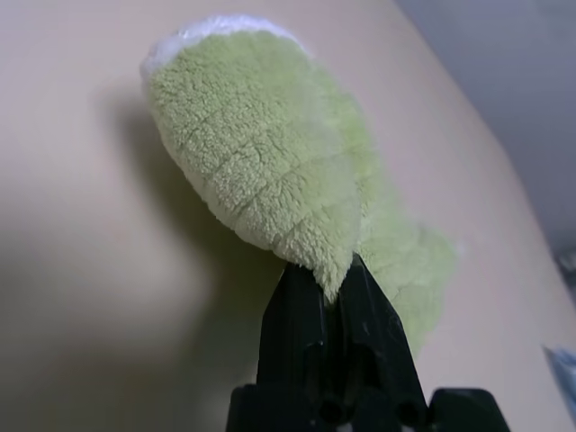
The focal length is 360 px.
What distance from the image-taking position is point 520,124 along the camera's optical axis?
32.68 inches

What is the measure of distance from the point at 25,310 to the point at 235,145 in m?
0.075

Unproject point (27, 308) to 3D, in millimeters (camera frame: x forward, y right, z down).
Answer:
(100, -73, 25)

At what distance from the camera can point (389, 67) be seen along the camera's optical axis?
1.605 ft

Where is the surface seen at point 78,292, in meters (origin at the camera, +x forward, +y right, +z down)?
(0.110, -0.065, 0.022)

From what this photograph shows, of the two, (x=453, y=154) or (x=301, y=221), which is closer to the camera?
(x=301, y=221)

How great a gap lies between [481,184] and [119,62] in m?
0.604

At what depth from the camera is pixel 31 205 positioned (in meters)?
0.111

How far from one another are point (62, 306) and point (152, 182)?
58 millimetres

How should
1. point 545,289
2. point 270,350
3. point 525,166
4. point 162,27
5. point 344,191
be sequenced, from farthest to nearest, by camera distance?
point 525,166 > point 545,289 > point 162,27 > point 344,191 > point 270,350

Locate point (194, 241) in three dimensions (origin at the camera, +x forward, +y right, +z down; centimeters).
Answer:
(14.8, -3.9, 0.9)

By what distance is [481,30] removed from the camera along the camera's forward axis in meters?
0.682

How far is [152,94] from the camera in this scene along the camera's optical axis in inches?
4.02

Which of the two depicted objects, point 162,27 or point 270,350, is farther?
point 162,27

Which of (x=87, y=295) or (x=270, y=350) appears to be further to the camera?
(x=87, y=295)

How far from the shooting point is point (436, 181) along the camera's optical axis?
435 mm

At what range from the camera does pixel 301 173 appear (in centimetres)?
10.1

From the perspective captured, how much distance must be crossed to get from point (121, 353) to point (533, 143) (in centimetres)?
101.9

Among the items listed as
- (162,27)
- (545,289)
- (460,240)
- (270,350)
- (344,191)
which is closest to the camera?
(270,350)

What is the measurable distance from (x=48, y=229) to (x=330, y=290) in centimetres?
9.0

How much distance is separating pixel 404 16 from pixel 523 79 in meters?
0.289

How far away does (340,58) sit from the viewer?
36.8cm

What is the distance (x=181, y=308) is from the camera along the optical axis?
0.435 ft
